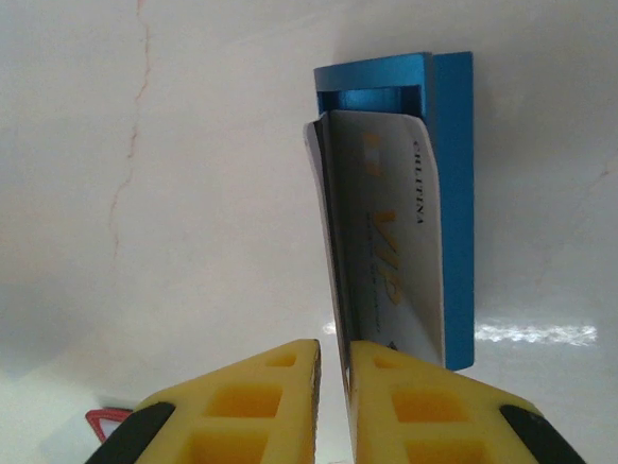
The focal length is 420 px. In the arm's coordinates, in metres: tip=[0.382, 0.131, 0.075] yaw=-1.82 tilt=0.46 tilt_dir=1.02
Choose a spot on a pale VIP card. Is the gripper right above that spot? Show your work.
Pale VIP card: pixel (400, 241)
Where the gripper would land: (371, 307)
Offset right in the picture ≈ 0.008 m
Offset up in the picture ≈ 0.024 m
Picture right, in the arm's axes = (cos(yaw), sin(yaw)) = (cos(-1.82), sin(-1.82)) = (-0.247, -0.969)
Picture up, in the arm's axes = (-sin(yaw), cos(yaw)) = (0.969, -0.247)
Move = offset right · picture right + offset up · picture up = 0.008 · (-0.247, -0.969) + 0.024 · (0.969, -0.247) = (0.021, -0.014) m
Target = tip + move = (0.382, 0.131) + (0.021, -0.014) = (0.403, 0.117) m
Length of the move = √(0.021² + (-0.014)²) = 0.025 m
Lined up (within 0.02 m)? 0.025 ≥ 0.02, so no
